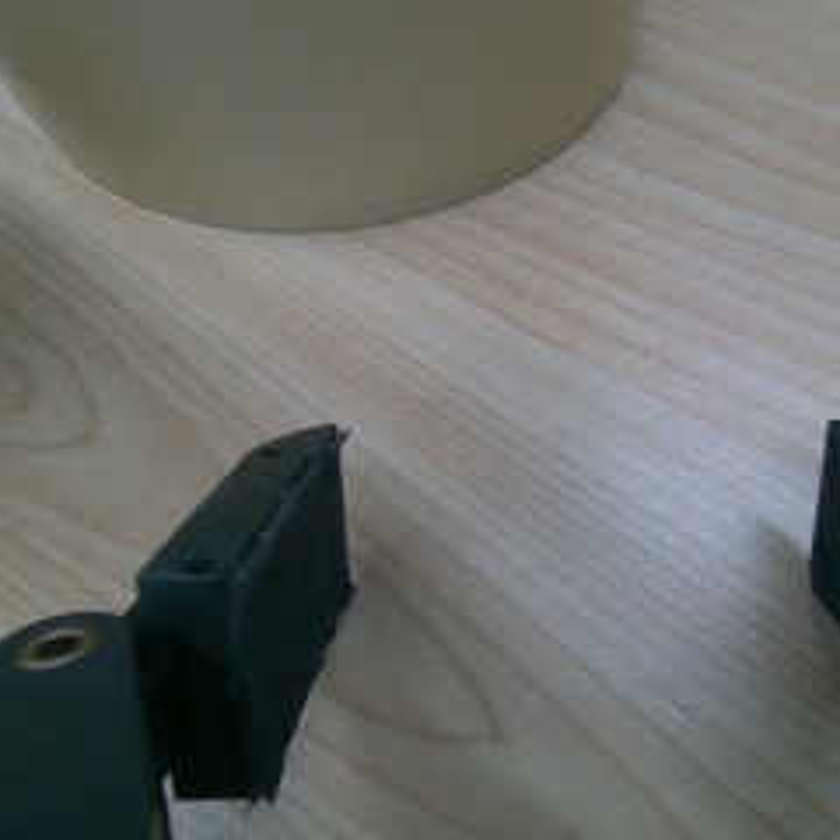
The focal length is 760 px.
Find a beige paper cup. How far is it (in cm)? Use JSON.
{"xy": [274, 113], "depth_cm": 11.5}
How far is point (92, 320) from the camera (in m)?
0.13
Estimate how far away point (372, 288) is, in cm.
13.2
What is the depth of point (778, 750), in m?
0.09
